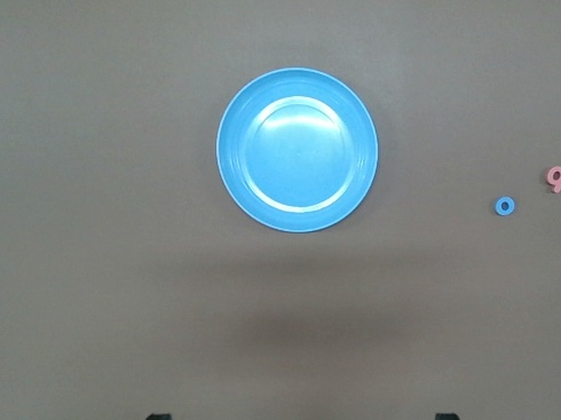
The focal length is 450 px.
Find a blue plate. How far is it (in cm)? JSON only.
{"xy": [298, 142], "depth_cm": 55.8}
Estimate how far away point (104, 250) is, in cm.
58.6
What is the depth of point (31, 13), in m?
0.521
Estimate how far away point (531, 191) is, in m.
0.589
